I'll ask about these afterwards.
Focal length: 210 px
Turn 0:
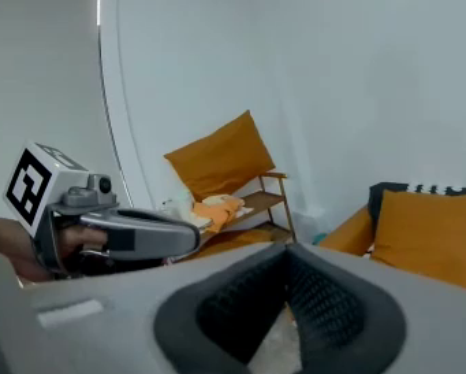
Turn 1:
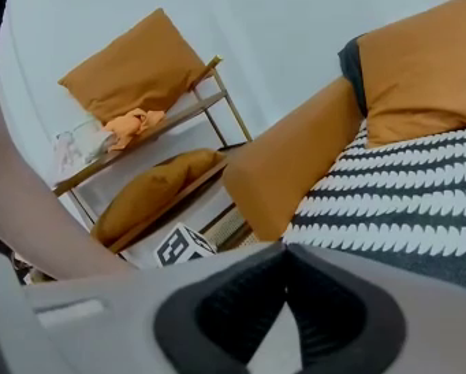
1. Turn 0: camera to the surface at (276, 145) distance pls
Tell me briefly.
It's roughly 136.8cm from the lens.
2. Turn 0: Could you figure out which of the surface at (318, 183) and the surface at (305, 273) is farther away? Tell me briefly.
It would be the surface at (318, 183).
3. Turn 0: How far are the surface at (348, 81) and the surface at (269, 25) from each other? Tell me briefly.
They're about 73.2cm apart.
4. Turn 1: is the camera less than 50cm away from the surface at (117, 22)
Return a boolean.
False
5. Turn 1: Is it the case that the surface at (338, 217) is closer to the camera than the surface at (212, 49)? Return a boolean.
True
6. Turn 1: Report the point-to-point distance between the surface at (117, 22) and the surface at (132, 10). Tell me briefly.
About 9.5cm apart.
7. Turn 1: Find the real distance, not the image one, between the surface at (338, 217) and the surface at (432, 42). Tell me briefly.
About 46.0cm, straight-line.
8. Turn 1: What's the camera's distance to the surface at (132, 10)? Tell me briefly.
About 74.9cm.
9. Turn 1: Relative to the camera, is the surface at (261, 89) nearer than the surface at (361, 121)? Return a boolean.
False
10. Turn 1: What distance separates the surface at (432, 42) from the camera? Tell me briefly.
It's about 24.2cm away.
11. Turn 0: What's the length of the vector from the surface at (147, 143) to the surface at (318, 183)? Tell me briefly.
Approximately 105.9cm.
